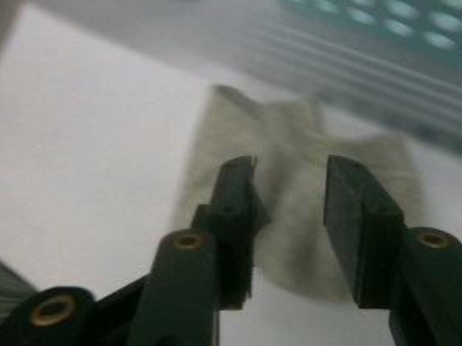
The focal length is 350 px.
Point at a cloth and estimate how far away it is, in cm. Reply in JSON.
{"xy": [271, 131], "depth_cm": 15.9}
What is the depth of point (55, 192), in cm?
19.9
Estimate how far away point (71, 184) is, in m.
0.196
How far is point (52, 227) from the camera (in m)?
0.198
